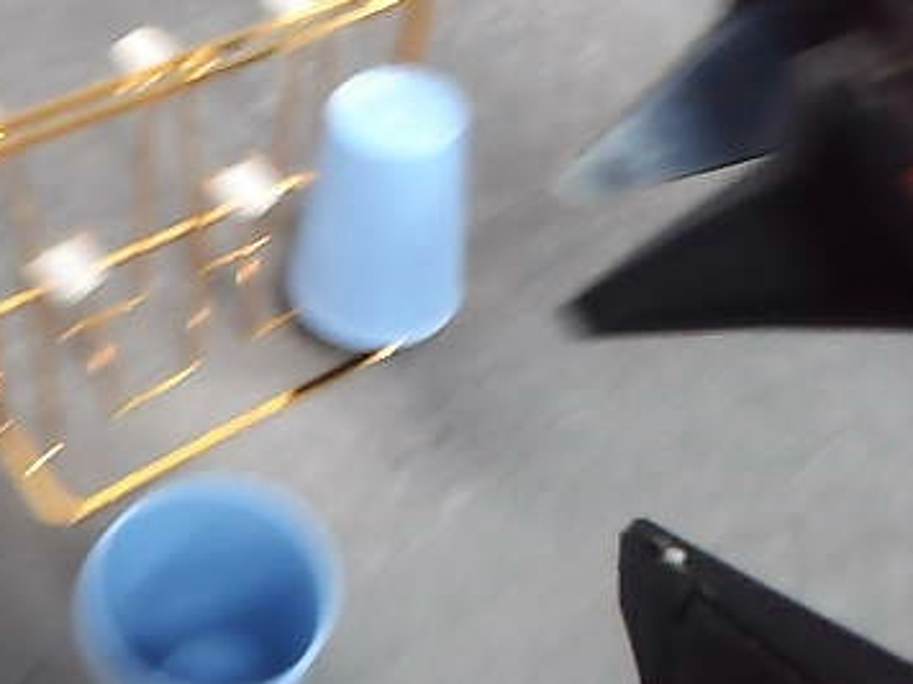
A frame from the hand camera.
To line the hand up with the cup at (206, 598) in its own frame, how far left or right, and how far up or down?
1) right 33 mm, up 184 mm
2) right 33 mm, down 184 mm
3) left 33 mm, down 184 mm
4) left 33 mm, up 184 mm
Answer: 3
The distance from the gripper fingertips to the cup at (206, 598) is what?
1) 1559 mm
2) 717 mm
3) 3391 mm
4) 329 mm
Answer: 4
